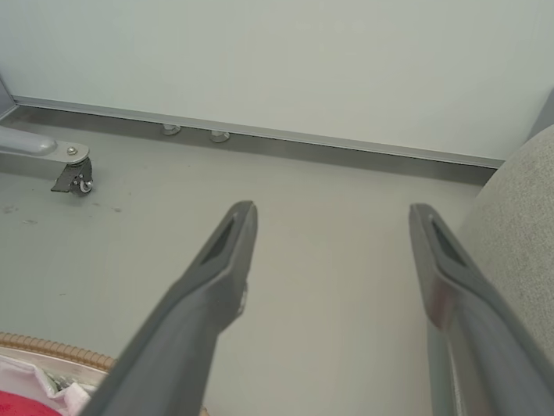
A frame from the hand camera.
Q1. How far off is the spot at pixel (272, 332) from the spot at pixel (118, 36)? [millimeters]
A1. 501

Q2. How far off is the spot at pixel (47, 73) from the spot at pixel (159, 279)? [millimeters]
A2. 430

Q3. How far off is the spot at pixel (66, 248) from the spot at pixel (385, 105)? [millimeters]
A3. 534

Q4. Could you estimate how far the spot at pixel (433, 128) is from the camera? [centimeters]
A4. 58.9

